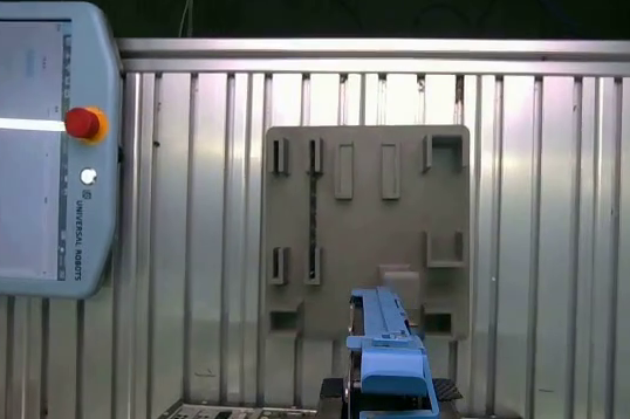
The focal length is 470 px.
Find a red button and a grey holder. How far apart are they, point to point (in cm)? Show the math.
Red button: pixel (82, 122), depth ≈ 43.4 cm
Grey holder: pixel (365, 204), depth ≈ 47.2 cm
Offset in the image plane ≈ 27.8 cm
Depth offset = 47.2 - 43.4 = 3.8 cm
Distance = sqrt(offset in the image plane^2 + depth offset^2) = sqrt(27.8^2 + 3.8^2) = 28.1 cm
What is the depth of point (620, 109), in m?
0.470
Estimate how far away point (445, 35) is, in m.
1.305
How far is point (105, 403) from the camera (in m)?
0.499
